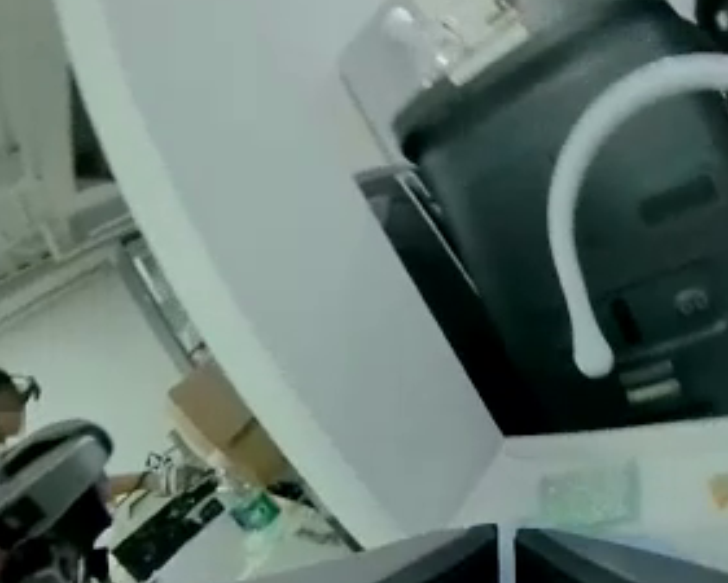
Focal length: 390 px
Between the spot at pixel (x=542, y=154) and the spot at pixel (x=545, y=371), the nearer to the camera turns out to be the spot at pixel (x=542, y=154).
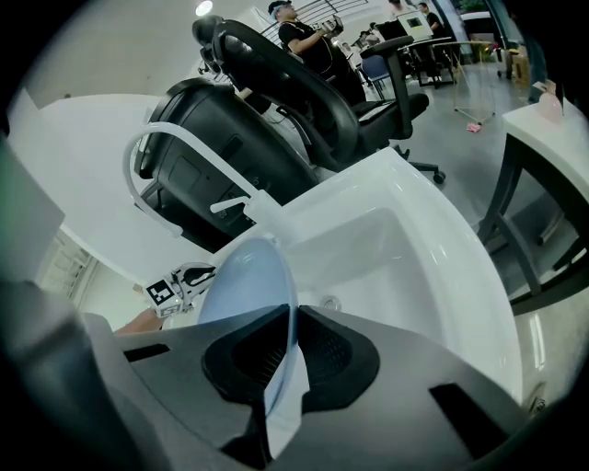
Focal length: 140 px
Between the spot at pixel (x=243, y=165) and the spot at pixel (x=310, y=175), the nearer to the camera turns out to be the spot at pixel (x=243, y=165).
